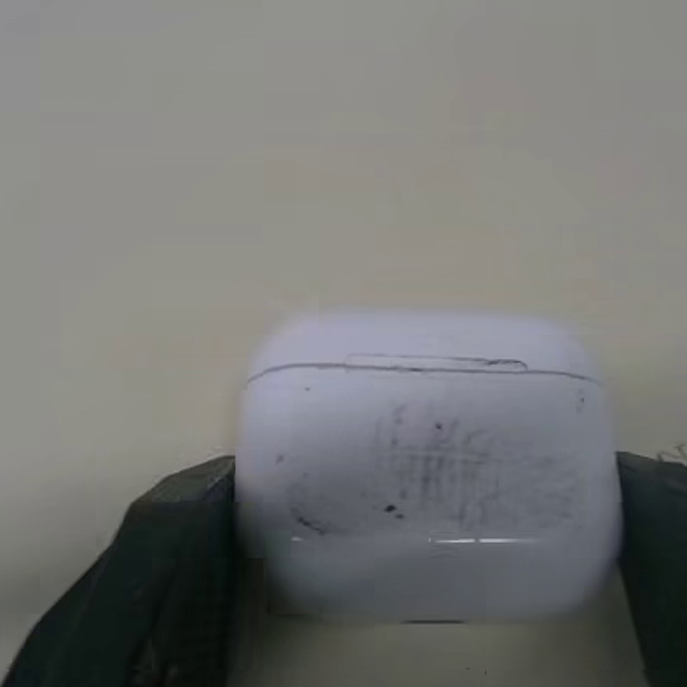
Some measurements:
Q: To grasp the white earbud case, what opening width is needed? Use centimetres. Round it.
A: Best guess: 5 cm.
